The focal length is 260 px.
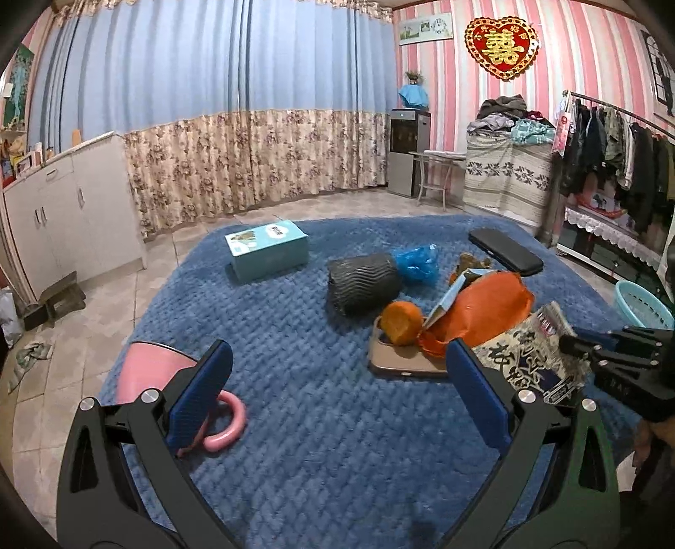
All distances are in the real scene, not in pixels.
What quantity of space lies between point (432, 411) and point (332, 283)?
16.9 cm

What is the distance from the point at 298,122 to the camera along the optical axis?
2.247 m

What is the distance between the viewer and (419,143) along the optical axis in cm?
253.2

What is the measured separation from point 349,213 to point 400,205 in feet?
2.071

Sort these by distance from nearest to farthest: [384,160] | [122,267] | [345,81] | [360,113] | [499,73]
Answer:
[122,267] → [499,73] → [345,81] → [360,113] → [384,160]

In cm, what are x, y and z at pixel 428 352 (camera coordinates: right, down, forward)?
(8.7, 8.0, 23.0)

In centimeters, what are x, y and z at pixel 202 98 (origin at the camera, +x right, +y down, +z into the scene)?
(-111.9, -141.5, 160.6)

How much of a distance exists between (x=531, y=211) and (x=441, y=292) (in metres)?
1.994

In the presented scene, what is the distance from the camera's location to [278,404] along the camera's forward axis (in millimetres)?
192

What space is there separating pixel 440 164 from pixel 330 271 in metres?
2.575

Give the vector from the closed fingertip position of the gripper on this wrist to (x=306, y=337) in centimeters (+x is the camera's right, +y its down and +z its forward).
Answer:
(-3.1, 3.4, 12.8)

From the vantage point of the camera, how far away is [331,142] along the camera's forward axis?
2.542m

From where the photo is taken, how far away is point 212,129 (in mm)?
1782

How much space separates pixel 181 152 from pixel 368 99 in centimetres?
204.2

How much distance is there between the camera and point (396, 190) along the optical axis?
2.925 m

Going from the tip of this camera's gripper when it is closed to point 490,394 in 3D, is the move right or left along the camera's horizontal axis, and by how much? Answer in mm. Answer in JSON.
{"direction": "right", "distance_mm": 50}

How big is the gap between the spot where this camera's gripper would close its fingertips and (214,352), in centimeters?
6.2

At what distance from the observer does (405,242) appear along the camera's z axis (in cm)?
44.0

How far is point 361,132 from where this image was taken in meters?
2.638

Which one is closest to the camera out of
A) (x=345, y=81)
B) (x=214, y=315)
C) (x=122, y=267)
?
(x=214, y=315)

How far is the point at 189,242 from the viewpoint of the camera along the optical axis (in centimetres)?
175.5

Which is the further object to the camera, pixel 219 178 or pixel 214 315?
pixel 219 178

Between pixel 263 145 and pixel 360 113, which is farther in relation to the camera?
pixel 360 113

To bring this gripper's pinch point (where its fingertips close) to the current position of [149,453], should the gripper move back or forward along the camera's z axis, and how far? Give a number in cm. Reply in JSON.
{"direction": "back", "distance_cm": 9.2}

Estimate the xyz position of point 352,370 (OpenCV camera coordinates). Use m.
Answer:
(0.014, 0.091, 0.223)

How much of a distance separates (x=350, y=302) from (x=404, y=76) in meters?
3.283

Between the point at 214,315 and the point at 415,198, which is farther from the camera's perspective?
the point at 415,198
